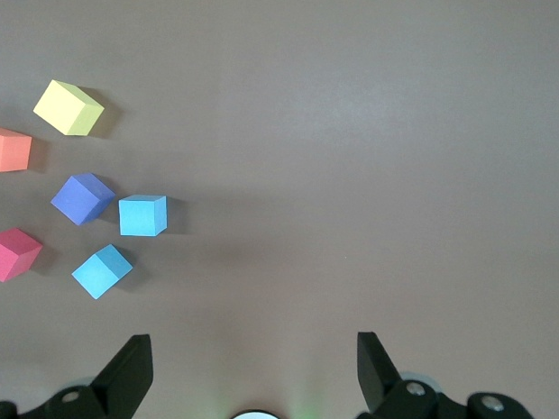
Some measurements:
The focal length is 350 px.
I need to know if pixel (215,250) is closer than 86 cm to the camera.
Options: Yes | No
Yes

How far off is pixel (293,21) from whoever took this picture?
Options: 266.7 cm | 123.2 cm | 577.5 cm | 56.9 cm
56.9 cm

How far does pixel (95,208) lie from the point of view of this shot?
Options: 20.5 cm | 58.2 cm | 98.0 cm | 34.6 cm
58.2 cm

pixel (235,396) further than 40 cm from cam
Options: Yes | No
Yes

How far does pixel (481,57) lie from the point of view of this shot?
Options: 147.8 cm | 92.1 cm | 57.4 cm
57.4 cm

